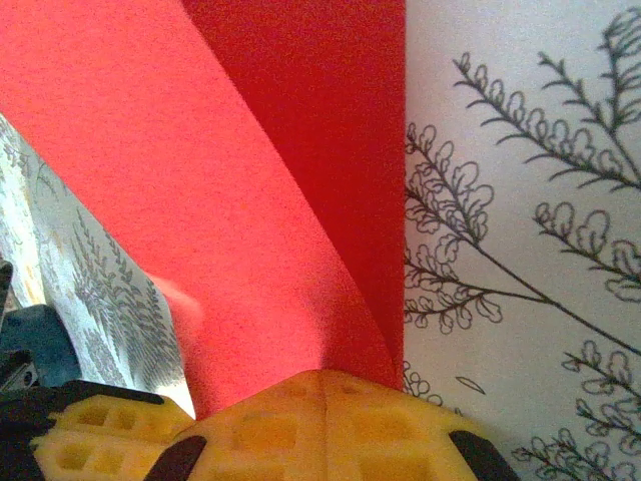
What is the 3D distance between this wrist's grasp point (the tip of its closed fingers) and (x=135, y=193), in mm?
72

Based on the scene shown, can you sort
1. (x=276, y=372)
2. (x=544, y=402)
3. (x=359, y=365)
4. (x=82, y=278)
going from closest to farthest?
(x=544, y=402)
(x=359, y=365)
(x=276, y=372)
(x=82, y=278)

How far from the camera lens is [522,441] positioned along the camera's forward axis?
0.202 ft

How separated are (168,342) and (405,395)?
11.8 cm

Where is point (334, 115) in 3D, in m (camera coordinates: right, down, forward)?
(0.002, -0.020, 0.064)

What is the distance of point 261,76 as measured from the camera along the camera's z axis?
6.7 centimetres

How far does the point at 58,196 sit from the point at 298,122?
0.664 feet

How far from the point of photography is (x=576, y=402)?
54 mm

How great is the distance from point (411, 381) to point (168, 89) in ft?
0.253

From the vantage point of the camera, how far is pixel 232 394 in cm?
13.0

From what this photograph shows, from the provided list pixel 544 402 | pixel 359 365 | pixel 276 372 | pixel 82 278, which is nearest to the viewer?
pixel 544 402

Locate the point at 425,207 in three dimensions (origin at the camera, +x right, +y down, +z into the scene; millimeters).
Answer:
(16, -5, 61)

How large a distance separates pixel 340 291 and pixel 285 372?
38 millimetres

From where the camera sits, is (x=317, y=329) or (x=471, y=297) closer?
(x=471, y=297)

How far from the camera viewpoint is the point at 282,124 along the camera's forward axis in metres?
0.070

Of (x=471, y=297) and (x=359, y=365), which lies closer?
(x=471, y=297)

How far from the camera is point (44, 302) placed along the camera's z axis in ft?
1.195

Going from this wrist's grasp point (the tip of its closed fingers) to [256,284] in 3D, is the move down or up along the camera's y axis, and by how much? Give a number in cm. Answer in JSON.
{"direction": "up", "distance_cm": 2.5}

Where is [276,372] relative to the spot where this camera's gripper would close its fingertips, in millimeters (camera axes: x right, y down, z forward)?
(-14, 0, 13)

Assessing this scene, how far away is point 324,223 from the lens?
0.246 ft

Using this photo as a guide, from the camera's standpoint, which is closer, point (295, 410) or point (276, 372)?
point (295, 410)

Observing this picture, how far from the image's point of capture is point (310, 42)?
0.061 meters

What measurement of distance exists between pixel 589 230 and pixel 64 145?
0.425 ft

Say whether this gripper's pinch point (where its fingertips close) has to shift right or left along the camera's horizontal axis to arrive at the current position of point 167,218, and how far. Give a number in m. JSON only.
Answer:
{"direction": "left", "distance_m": 0.043}

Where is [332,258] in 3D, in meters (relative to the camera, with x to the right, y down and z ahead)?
(0.002, 0.003, 0.077)

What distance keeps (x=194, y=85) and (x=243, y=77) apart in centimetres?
1.5

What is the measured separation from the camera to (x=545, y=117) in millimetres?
46
